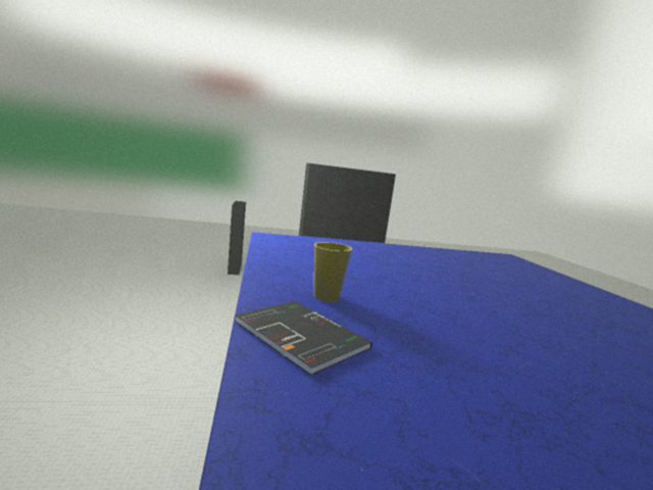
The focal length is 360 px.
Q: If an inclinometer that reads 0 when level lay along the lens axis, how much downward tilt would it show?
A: 12°.
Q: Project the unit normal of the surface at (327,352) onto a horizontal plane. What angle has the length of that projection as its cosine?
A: 90°.
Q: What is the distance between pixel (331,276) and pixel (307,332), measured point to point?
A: 16.3 centimeters.
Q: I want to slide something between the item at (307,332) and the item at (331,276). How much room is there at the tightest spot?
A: 6.2 centimeters.
